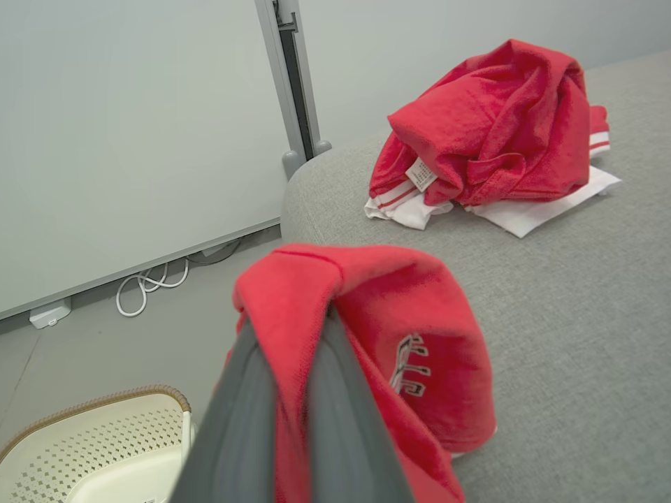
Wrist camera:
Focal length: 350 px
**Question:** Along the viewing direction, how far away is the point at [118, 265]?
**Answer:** Looks like 77.3cm.

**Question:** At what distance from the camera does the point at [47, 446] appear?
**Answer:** Around 43.4cm.

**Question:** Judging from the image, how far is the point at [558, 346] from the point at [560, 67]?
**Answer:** It comes to 17.5cm.

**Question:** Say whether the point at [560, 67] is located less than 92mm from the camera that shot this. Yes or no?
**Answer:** No

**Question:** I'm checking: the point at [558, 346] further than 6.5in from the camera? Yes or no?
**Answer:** Yes

